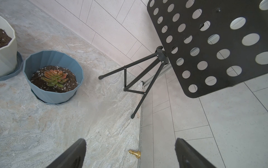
Q: Operator question: is the music stand @ 203,43 to the gripper's left in this view?
Options: No | Yes
A: No
Q: What's the forward offset of the music stand @ 203,43 from the fingertips along the tool axis?
Options: 129 mm | 47 mm | 214 mm | 78 mm
A: 214 mm
Q: Gripper-frame vertical error to the music stand @ 203,43?
Options: down: 77 mm | up: 77 mm
A: up: 77 mm
